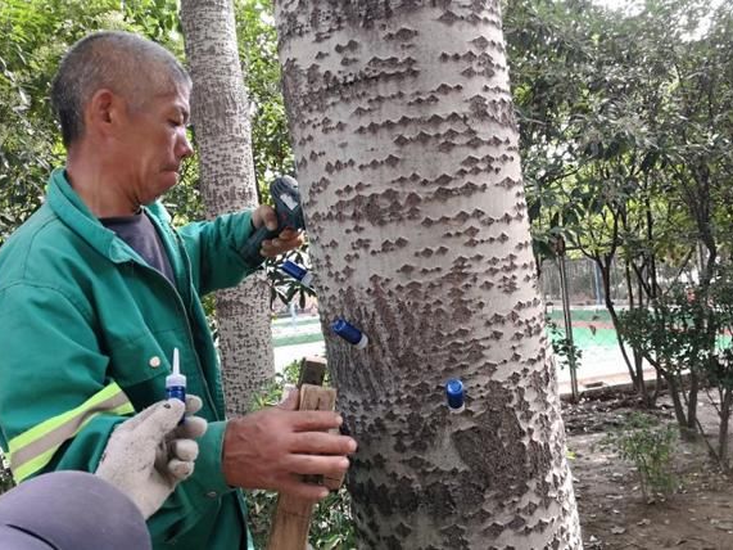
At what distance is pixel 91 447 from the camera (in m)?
1.10

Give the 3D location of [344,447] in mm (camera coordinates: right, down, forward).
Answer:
(-35, 280, 1150)

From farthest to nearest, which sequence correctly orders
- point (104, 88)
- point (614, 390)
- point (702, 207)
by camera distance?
point (614, 390) → point (702, 207) → point (104, 88)

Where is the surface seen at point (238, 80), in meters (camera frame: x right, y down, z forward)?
(-0.73, -1.10, 4.03)

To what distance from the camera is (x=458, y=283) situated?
1.24 meters

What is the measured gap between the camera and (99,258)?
4.62 ft

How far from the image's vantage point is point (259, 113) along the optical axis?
6297 mm

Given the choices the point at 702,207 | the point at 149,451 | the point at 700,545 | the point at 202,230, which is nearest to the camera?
the point at 149,451

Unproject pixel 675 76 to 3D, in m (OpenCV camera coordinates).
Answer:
(2.72, -1.74, 6.16)

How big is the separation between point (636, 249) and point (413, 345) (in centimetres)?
674

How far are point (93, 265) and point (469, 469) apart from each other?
813mm

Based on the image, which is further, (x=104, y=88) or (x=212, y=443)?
(x=104, y=88)

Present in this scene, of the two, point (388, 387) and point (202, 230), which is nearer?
point (388, 387)

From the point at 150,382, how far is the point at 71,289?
0.81ft

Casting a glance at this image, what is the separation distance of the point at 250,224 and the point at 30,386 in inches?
35.3

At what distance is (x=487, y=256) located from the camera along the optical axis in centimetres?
126

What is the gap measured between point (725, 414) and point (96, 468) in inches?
218

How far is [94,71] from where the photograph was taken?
1.54 metres

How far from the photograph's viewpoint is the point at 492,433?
4.09 ft

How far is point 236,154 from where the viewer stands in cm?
395

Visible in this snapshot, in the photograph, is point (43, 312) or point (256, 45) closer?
point (43, 312)

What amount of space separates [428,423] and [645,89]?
520cm

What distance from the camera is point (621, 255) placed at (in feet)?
25.7
